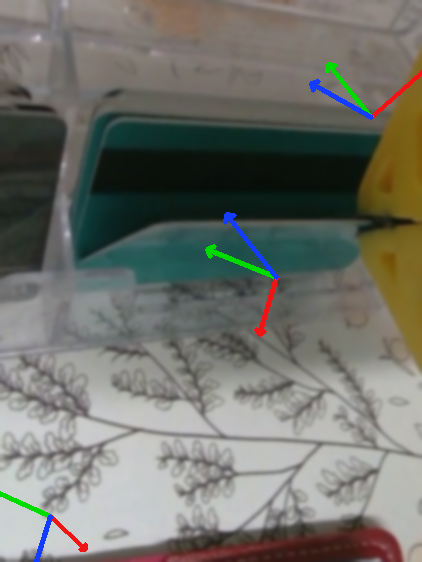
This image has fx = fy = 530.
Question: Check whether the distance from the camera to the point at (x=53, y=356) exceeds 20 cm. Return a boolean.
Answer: False

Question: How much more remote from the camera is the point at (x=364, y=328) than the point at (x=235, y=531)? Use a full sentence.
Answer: Along the viewing axis, the point at (x=364, y=328) lies beyond the point at (x=235, y=531) by 3.8 cm.

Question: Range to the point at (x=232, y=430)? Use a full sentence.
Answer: The estimated depth of the point at (x=232, y=430) from the camera is 13.1 cm.

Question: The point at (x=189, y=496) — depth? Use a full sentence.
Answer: The distance between the camera and the point at (x=189, y=496) comes out to 12.1 cm.

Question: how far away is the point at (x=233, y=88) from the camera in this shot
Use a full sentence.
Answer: The camera is separated from the point at (x=233, y=88) by 17.8 cm.

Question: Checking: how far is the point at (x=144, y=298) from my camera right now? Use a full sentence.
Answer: Looking through the camera, the point at (x=144, y=298) is about 12.4 cm away.

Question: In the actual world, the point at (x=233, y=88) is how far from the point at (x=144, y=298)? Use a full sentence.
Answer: The distance separating the point at (x=233, y=88) and the point at (x=144, y=298) is roughly 9.3 cm.

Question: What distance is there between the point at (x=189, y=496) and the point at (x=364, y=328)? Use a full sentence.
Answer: Between the point at (x=189, y=496) and the point at (x=364, y=328), the distance is 7.2 cm.

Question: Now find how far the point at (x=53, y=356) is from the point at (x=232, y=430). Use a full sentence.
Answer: The real-world distance between the point at (x=232, y=430) and the point at (x=53, y=356) is approximately 4.6 cm.

